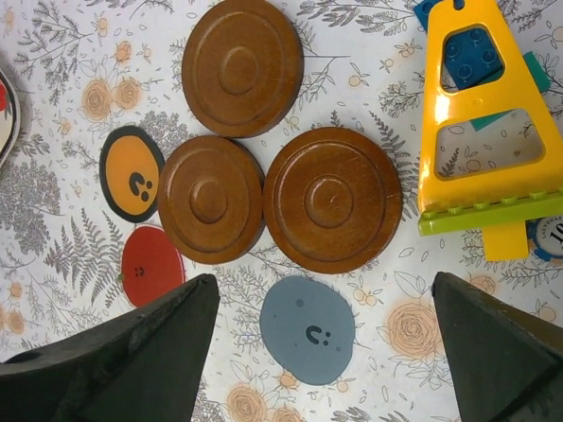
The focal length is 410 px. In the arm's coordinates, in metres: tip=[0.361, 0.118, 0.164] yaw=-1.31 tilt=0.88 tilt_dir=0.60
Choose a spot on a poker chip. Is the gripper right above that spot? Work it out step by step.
Poker chip: pixel (561, 236)
Going straight down, the gripper lands at: (410, 243)
Gap right in the picture ≈ 0.096 m
Gap up in the picture ≈ 0.007 m
Picture right, in the arm's axes = (cos(yaw), sin(yaw)) = (cos(-1.31), sin(-1.31)) = (0.258, -0.966)
Picture up, in the arm's axes = (-sin(yaw), cos(yaw)) = (0.966, 0.258)
Move = gap right · picture right + gap up · picture up = 0.096 · (0.258, -0.966) + 0.007 · (0.966, 0.258) = (0.032, -0.091) m
Goal = tip + move = (0.361, 0.118) + (0.032, -0.091) = (0.393, 0.027) m
Length of the move = √(0.032² + (-0.091)²) = 0.096 m
Lined up (within 0.02 m)? 0.096 ≥ 0.02, so no
